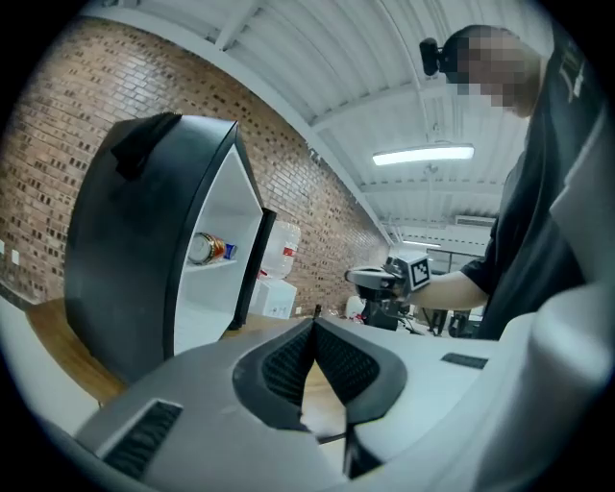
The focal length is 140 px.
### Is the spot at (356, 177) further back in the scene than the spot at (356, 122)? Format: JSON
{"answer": true}

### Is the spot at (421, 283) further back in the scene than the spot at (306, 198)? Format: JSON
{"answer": false}

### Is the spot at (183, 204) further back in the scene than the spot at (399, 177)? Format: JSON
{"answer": false}

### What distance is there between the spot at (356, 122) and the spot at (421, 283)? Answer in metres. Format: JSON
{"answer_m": 2.1}

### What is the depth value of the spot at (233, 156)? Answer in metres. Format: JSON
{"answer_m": 0.2}

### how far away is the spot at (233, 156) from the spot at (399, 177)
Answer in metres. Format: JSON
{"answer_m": 2.9}

